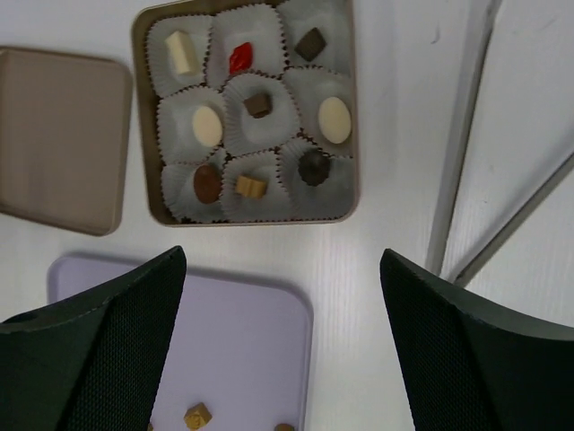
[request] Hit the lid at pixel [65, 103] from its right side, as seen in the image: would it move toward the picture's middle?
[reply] no
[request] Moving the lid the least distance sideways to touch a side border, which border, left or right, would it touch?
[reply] left
